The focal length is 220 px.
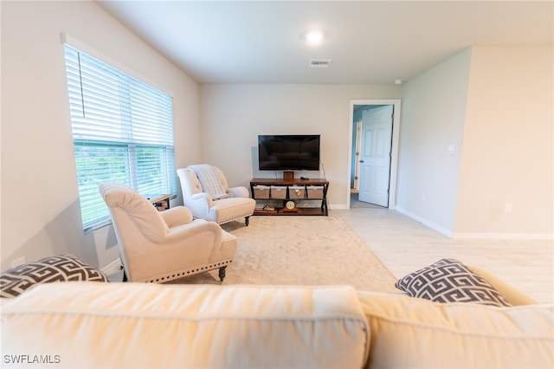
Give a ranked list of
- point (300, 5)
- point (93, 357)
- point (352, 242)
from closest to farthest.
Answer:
point (93, 357)
point (300, 5)
point (352, 242)

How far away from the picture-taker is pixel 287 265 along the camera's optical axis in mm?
2244

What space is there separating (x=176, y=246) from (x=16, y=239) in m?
0.90

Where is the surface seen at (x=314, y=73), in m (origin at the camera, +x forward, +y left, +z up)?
(3.57, -0.60, 1.77)

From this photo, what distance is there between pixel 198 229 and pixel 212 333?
141 cm

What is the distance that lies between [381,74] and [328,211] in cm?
249

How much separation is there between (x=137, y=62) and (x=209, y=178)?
1.65 m

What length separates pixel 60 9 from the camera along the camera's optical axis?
5.33 ft

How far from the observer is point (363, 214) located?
13.5ft

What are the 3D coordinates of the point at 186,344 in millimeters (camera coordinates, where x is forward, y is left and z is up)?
(376, 151, -267)

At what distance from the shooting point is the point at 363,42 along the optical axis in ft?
8.42

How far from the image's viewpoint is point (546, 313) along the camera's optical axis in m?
0.43

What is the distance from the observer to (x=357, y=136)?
20.6 ft

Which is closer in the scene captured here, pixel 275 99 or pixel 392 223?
pixel 392 223

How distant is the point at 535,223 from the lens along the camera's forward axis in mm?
2873

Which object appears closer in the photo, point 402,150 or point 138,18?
point 138,18

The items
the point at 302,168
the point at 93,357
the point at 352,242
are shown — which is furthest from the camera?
the point at 302,168

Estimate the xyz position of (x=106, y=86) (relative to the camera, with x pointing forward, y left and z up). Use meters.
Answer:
(2.05, 1.56, 0.90)

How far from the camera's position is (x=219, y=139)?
170 inches

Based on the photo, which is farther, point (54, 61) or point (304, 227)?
point (304, 227)

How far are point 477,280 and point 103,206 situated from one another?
2.69 meters

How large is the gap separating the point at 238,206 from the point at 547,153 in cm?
392

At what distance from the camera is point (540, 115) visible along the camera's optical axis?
2707 millimetres
